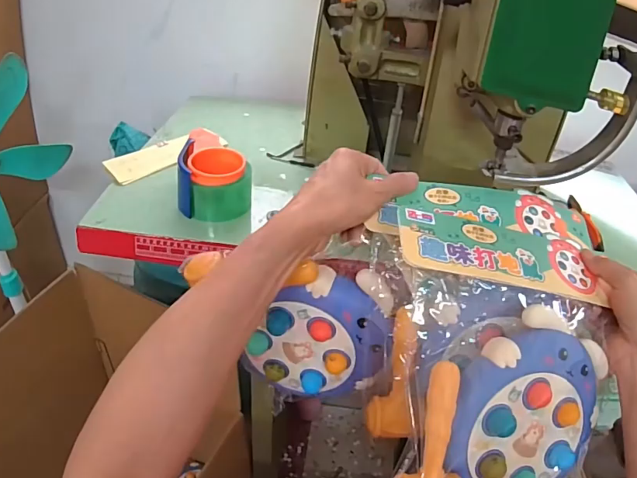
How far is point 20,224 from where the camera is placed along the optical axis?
1.151m

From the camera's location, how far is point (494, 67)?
0.330m

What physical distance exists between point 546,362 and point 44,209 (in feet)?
4.657

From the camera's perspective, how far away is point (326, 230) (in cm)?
38.2

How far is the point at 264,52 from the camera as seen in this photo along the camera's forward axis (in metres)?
1.036

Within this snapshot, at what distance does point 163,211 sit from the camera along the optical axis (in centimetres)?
65.2

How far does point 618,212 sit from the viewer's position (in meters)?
0.748

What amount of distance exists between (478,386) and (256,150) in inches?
23.68

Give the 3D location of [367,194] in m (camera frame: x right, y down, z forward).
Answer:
(0.041, -0.038, 0.399)

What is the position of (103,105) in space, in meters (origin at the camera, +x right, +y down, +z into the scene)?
(-0.604, -0.376, 1.208)

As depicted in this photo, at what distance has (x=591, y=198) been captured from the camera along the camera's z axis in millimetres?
777

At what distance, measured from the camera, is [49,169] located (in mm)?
878

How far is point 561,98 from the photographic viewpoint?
33.8cm

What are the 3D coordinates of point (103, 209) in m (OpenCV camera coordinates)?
(-0.313, -0.045, 0.644)
